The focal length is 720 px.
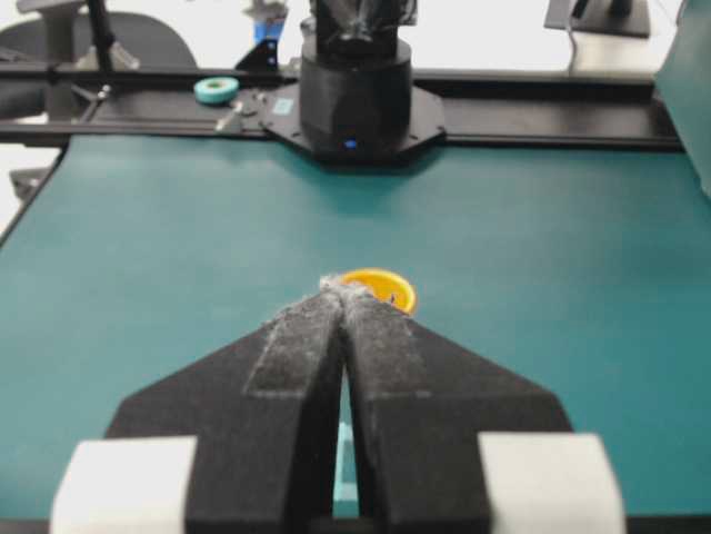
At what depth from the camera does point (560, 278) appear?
359 mm

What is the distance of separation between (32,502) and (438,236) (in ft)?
0.765

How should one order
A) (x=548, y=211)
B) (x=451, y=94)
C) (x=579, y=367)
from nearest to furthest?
(x=579, y=367)
(x=548, y=211)
(x=451, y=94)

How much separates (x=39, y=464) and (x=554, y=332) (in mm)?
219

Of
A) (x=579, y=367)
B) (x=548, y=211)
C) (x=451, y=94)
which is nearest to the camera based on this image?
(x=579, y=367)

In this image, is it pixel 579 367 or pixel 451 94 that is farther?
pixel 451 94

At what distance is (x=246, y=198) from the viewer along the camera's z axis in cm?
42.0

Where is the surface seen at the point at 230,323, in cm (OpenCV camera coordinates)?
(-5.5, 2.1, 32.8)

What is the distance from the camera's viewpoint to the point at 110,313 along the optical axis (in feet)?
1.095

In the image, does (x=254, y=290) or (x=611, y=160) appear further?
(x=611, y=160)

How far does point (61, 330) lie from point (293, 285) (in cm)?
10.7

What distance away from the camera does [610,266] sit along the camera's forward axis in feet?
1.212

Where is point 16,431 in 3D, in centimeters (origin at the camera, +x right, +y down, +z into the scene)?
(-12.8, 5.9, 27.6)

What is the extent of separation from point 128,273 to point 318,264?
0.310 feet

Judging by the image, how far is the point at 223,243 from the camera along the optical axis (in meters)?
0.381

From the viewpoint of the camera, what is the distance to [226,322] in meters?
0.329

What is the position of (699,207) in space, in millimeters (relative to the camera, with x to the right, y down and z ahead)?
(203, -41, 420)

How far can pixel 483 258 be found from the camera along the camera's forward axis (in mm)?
373

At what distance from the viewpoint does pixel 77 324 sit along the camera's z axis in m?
0.327

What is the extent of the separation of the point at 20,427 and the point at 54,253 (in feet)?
0.397

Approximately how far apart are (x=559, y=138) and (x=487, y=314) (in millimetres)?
197

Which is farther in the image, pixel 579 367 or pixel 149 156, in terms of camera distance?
pixel 149 156

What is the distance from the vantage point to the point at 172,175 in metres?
0.440
